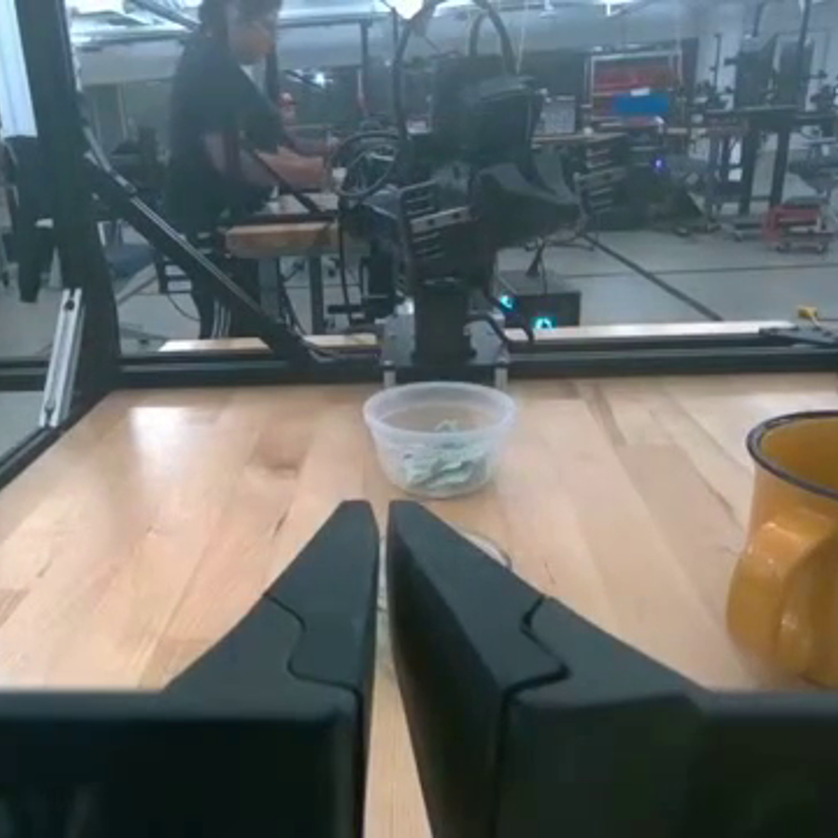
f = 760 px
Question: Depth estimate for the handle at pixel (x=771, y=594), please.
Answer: About 29.2 centimeters.

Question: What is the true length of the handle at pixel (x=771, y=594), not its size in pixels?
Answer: close to 6.0 centimeters

